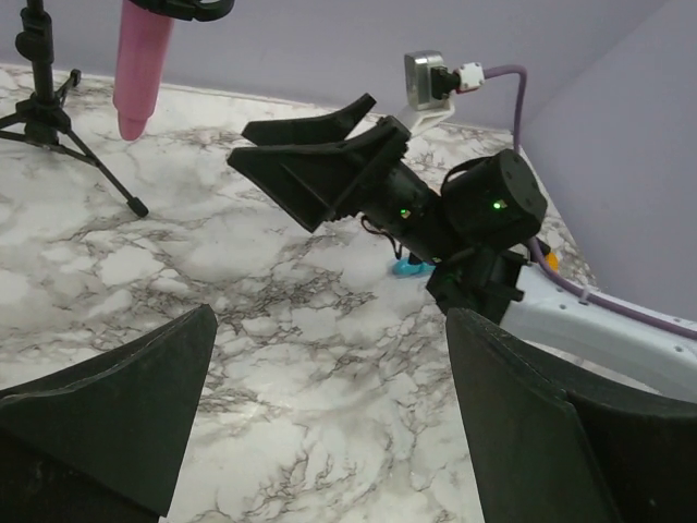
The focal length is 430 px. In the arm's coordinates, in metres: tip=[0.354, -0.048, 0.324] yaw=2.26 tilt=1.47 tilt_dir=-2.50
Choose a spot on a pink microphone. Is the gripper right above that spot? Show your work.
Pink microphone: pixel (146, 32)
Going straight down, the gripper lands at: (183, 456)
Error right in the picture ≈ -0.110 m
Error up in the picture ≈ 0.225 m
Picture right, in the arm's axes = (cos(yaw), sin(yaw)) = (cos(2.26), sin(2.26)) = (-0.636, 0.772)
Picture up, in the arm's axes = (-sin(yaw), cos(yaw)) = (-0.772, -0.636)
Move = error right × picture right + error up × picture up = -0.110 × (-0.636, 0.772) + 0.225 × (-0.772, -0.636) = (-0.104, -0.228) m
New position = tip + move = (0.354, -0.048) + (-0.104, -0.228) = (0.250, -0.276) m
Distance to move = √((-0.104)² + (-0.228)²) = 0.251 m
Lined up (within 0.02 m)? 0.251 ≥ 0.02, so no
